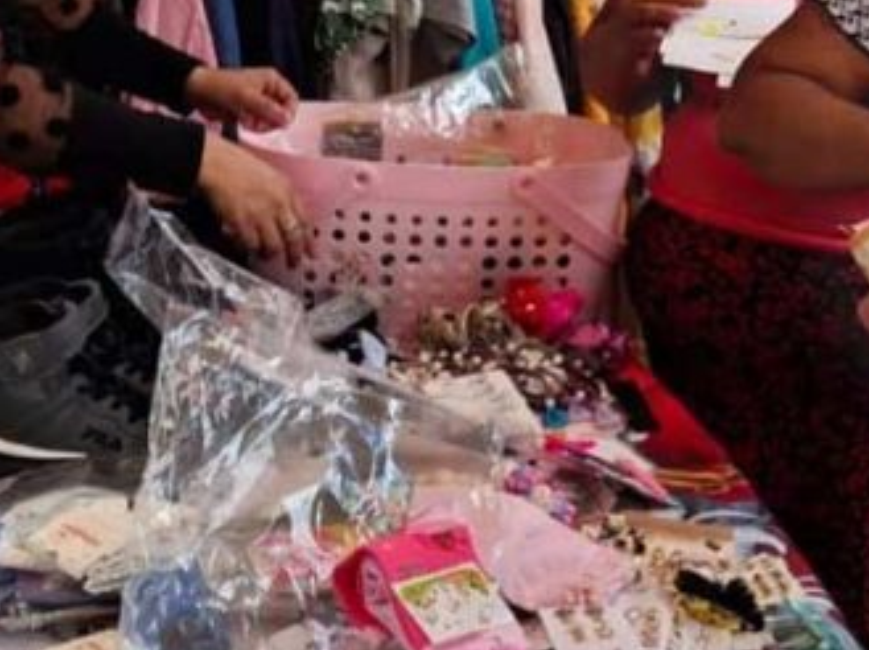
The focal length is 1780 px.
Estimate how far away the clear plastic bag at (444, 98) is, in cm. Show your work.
Edge pixels: (386, 130), (519, 75)
Physical size ≈ 17.4 cm
Apparent size = sqrt((519 - 386)^2 + (130 - 75)^2) = 144 px
Distance from the camera = focal length * physical size / apparent size = 1780 * 17.4 / 144 = 215.1 cm
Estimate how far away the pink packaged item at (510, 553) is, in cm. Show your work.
Edge pixels: (421, 487), (609, 593)
Physical size ≈ 16.5 cm
Apparent size = sqrt((609 - 421)^2 + (593 - 487)^2) = 216 px
Distance from the camera = focal length * physical size / apparent size = 1780 * 16.5 / 216 = 136.0 cm
